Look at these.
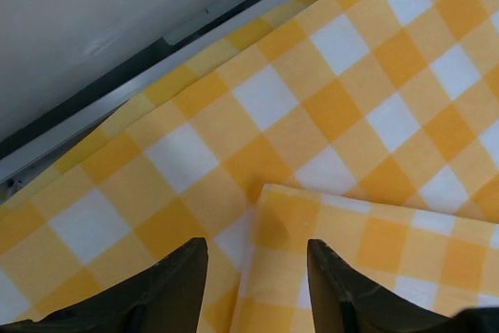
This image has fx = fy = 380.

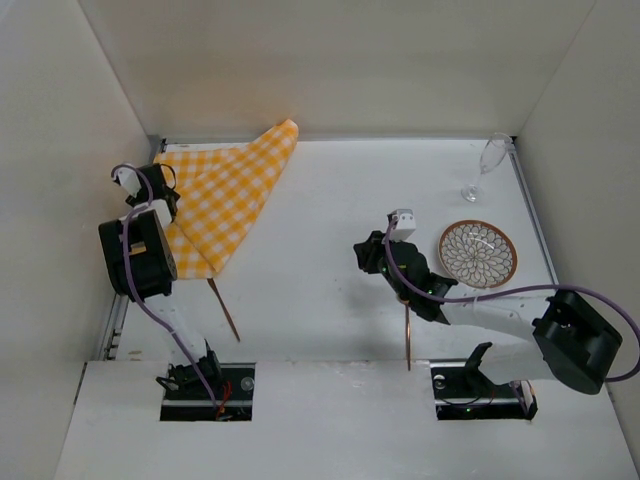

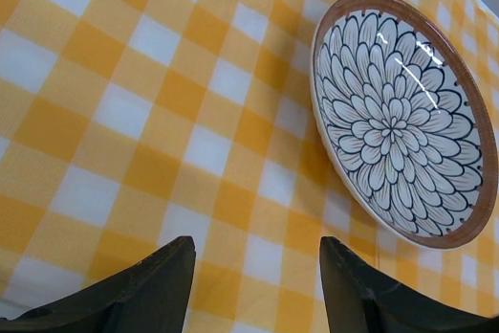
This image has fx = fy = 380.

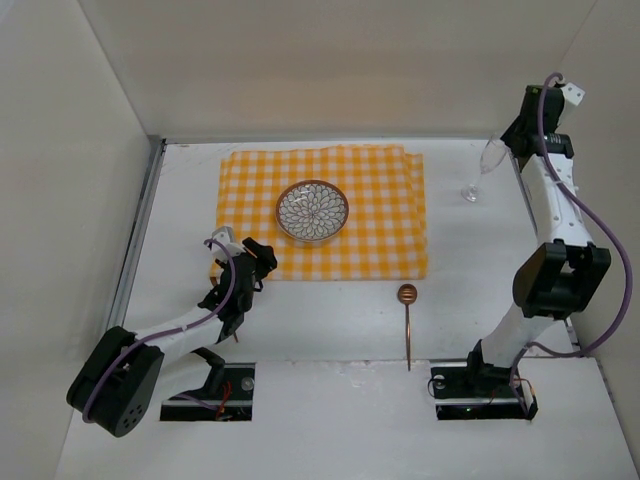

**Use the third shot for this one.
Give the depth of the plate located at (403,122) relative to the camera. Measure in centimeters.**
Around 31.6 cm.

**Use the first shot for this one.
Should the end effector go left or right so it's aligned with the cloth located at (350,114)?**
From what I can see, right.

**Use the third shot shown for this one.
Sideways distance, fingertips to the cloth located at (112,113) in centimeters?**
Estimate: 8.0 cm to the left.

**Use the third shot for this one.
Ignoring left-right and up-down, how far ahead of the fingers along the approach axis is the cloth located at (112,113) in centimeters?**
7.8 cm forward.

